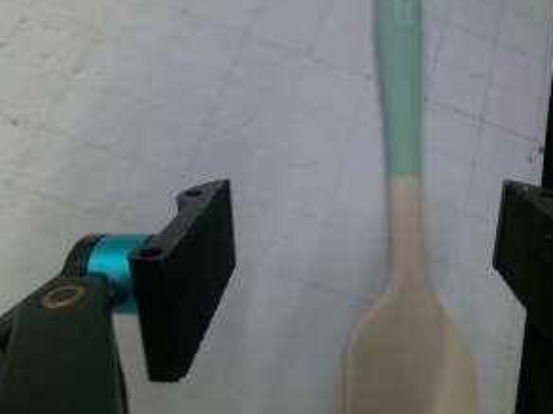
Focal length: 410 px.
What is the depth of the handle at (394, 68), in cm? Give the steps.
Real size ≈ 1.6 cm
Edge pixels: (379, 68), (421, 68)
Size in the image = 421 − 379 = 42 px
Distance from the camera = focal length × real size / size in the image = 410 × 1.6 / 42 = 15.6 cm
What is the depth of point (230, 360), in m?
0.12
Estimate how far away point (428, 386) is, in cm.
12.7
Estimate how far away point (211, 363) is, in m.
0.12
